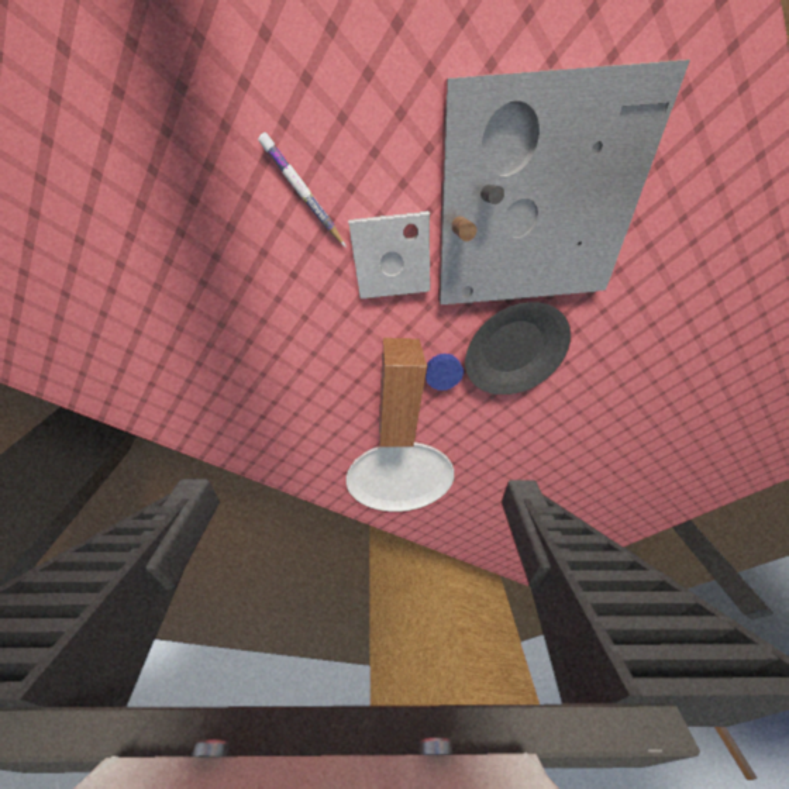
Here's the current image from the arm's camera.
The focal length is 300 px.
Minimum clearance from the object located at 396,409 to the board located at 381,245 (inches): 2.3 inches
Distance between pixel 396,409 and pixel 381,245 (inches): 7.4 inches
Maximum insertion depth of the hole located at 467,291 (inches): 0.3 inches
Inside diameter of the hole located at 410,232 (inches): 0.7 inches
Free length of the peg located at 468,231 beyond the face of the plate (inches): 1.4 inches
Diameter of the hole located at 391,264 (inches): 1.0 inches
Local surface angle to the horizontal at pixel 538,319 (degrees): 27 degrees
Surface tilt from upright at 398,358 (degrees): 1 degree
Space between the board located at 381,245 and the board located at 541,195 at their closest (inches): 0.5 inches
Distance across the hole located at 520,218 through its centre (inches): 1.4 inches
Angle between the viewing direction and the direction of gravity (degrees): 38 degrees
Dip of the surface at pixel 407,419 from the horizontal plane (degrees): 0 degrees
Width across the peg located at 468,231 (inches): 0.6 inches
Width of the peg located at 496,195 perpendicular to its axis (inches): 0.6 inches
